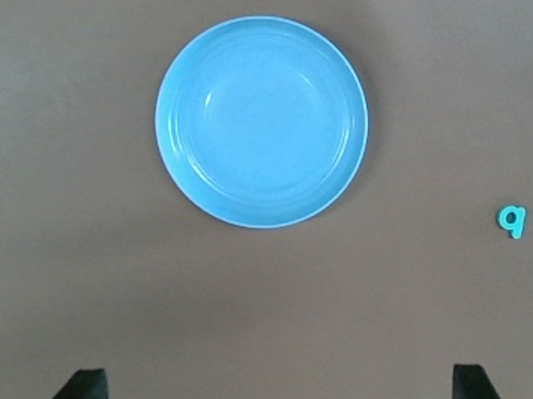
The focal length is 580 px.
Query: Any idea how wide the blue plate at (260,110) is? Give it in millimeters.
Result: Probably around 197 mm.
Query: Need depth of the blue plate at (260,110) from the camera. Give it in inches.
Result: The blue plate at (260,110) sits about 22 in away.
